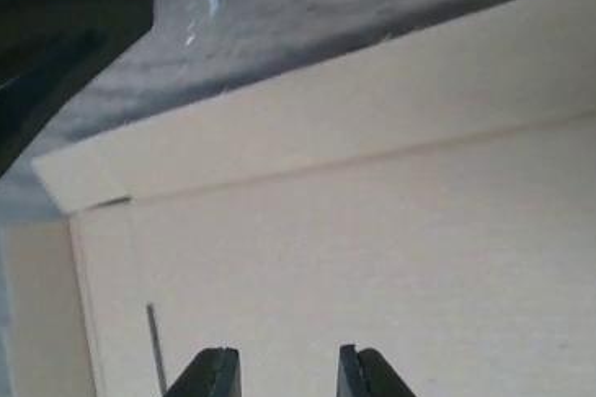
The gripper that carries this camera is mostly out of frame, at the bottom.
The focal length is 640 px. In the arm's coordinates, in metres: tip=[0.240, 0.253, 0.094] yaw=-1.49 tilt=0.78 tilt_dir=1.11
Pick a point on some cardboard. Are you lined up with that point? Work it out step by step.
Cardboard: pixel (551, 214)
Where the gripper would land if lowered vertically: (501, 280)
Gap right in the image ≈ 0.011 m
Gap up in the image ≈ 0.017 m
Image right, in the arm's axes = (cos(yaw), sin(yaw)) = (cos(-1.49), sin(-1.49)) = (0.081, -0.997)
Image up, in the arm's axes = (-sin(yaw), cos(yaw)) = (0.997, 0.081)
Move = gap right * image right + gap up * image up = 0.011 * (0.081, -0.997) + 0.017 * (0.997, 0.081) = (0.018, -0.010) m
Target = tip + move = (0.240, 0.253) + (0.018, -0.010) = (0.258, 0.243) m
Distance to move = sqrt(0.018^2 + (-0.010)^2) = 0.021 m
Lined up (within 0.02 m)? 0.021 >= 0.02, so no
